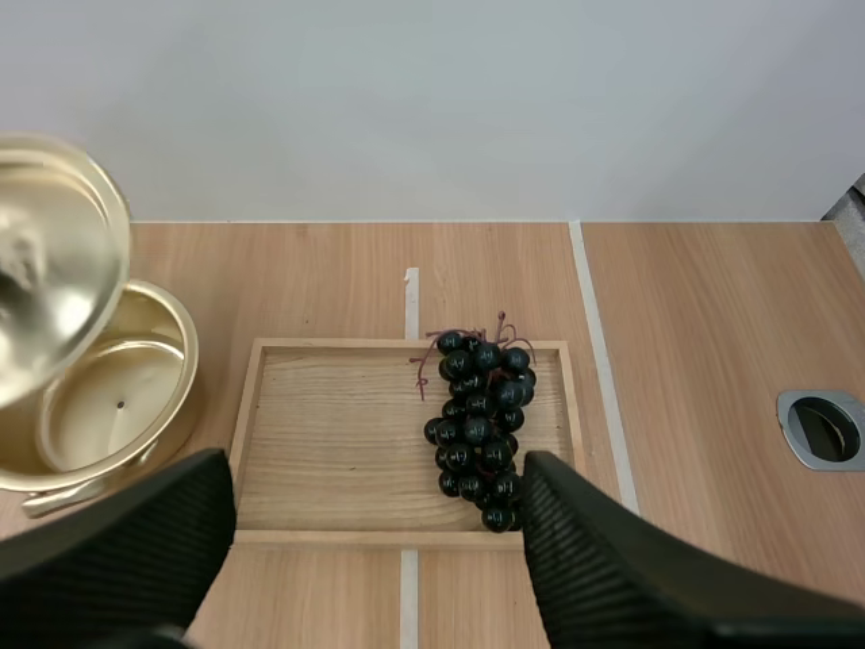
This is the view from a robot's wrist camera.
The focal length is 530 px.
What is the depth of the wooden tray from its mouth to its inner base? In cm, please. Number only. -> 1.6
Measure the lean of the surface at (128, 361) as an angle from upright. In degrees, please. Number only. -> 83
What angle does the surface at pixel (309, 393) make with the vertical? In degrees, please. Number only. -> 90
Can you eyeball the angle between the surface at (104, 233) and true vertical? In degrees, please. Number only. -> 73
